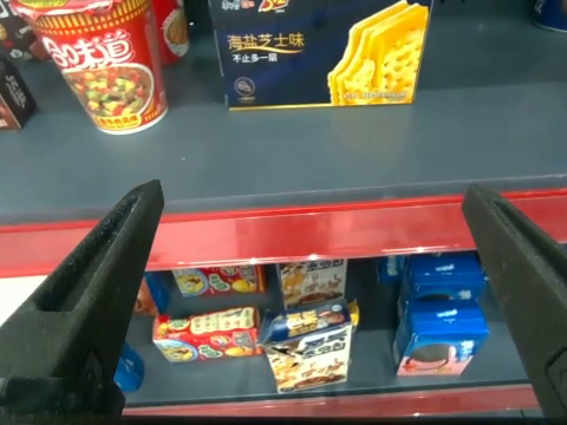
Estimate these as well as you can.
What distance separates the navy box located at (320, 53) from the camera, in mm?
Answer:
299
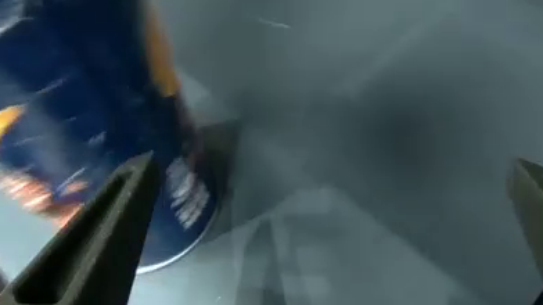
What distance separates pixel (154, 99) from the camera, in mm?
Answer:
141
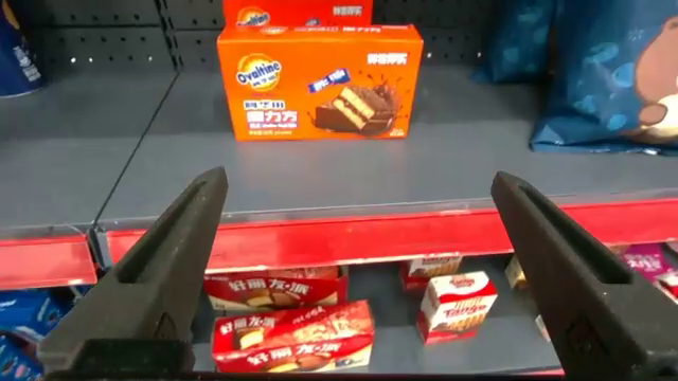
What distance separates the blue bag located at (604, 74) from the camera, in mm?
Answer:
342
